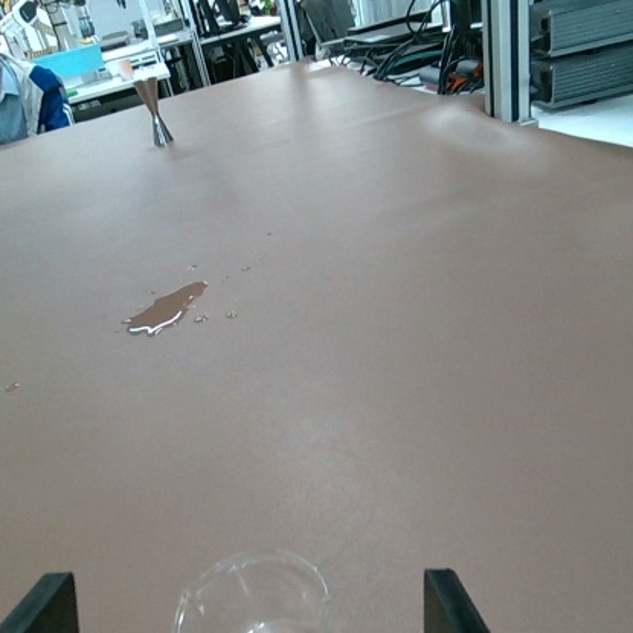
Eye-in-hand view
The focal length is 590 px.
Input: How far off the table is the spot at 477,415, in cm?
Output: 0.0 cm
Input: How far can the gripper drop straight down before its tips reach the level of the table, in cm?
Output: 8.0 cm
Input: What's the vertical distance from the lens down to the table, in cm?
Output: 21.4 cm
